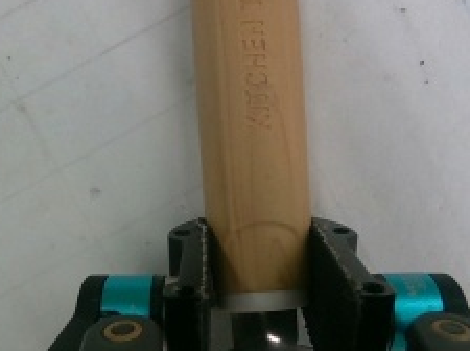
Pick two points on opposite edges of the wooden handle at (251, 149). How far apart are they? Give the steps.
True span ≈ 2.0 cm
Edge pixels: (204, 152), (306, 146)
Span in the image = √((306 − 204)² + (152 − 146)²) = 102 px
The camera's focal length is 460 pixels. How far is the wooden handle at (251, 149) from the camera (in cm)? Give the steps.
Depth = focal length × true span ÷ span in the image = 460 × 2.0 ÷ 102 = 9.0 cm
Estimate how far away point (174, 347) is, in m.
0.070
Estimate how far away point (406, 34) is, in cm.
11.1
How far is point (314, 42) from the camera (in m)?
0.110
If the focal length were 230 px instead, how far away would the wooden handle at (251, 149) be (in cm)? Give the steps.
Depth = focal length × true span ÷ span in the image = 230 × 2.0 ÷ 102 = 4.5 cm
